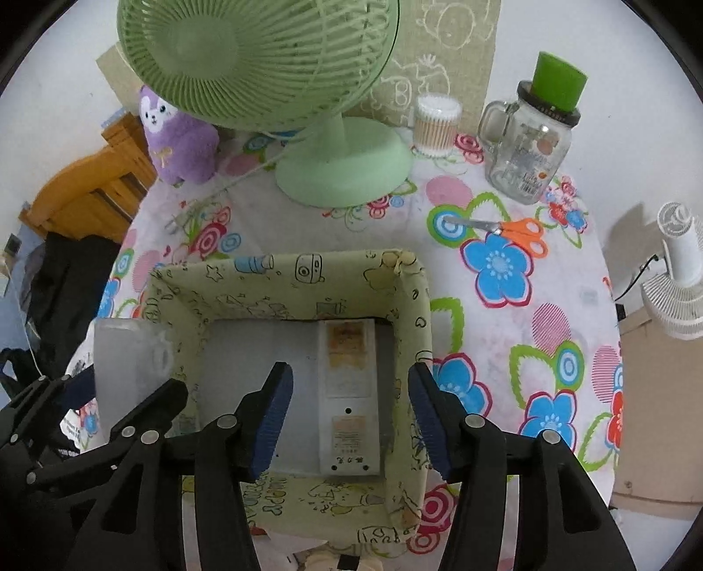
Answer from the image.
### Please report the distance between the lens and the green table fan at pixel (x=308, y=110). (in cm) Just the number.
15.9

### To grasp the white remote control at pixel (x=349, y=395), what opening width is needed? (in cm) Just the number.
4.4

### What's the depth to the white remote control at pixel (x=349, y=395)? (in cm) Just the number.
18.8

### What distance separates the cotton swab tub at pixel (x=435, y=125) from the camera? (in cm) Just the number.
26.1

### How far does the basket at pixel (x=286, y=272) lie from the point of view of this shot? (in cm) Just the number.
15.8

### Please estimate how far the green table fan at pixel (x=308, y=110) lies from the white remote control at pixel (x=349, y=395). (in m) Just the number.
0.211

